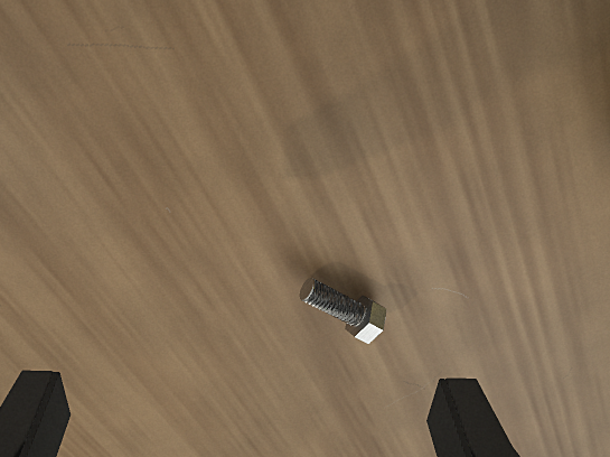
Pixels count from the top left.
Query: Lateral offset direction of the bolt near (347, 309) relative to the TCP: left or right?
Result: right
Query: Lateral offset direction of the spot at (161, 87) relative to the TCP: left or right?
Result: left
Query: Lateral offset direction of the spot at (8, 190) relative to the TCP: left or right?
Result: left
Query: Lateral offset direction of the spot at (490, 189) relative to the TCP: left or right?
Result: right
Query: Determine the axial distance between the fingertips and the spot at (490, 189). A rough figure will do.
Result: roughly 3 in
